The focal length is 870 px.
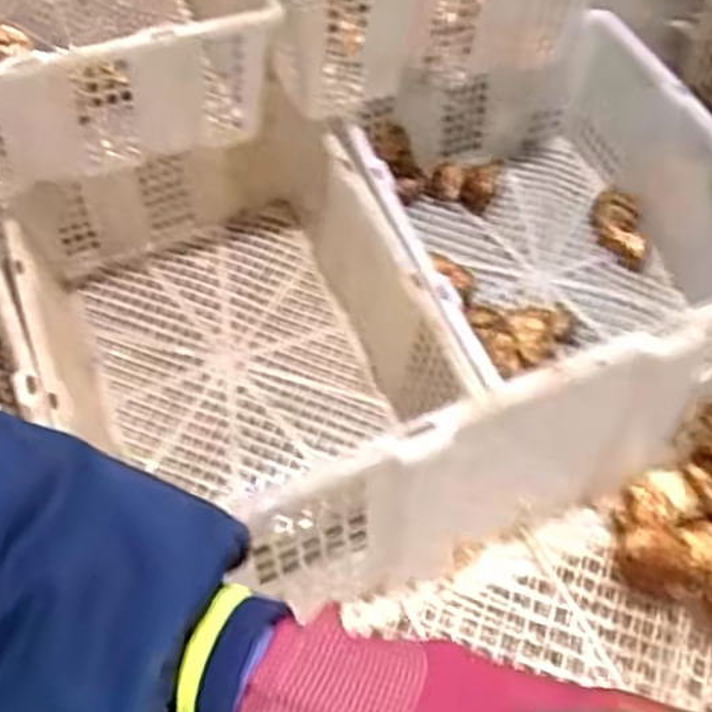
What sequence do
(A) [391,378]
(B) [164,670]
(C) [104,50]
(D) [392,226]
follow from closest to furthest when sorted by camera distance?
(B) [164,670], (C) [104,50], (D) [392,226], (A) [391,378]

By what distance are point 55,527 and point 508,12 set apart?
0.77 m

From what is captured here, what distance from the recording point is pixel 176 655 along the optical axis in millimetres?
276

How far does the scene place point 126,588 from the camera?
280 mm

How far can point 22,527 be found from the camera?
0.29m

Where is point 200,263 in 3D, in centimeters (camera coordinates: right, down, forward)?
(-18.4, -11.0, 101.3)

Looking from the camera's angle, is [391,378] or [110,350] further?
[391,378]

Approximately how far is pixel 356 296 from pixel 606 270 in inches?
11.11

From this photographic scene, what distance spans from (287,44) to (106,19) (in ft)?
1.05

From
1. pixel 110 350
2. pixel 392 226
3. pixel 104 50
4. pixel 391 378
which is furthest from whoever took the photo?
pixel 391 378

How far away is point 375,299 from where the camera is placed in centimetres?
102.8

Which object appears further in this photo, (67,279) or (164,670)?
(67,279)

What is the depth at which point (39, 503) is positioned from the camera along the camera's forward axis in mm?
297

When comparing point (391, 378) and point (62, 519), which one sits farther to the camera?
point (391, 378)

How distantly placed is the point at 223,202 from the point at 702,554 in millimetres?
664

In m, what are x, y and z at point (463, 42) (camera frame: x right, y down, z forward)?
(0.111, -0.331, 0.925)

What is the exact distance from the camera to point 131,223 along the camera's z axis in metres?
1.02

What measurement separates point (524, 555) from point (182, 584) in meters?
0.39

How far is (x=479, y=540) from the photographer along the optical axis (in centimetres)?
63.1

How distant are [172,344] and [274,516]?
52.8 cm

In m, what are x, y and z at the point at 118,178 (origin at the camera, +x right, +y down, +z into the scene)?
(-0.275, -0.206, 0.976)

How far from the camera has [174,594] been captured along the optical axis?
0.922 feet

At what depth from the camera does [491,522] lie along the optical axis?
62.2 centimetres
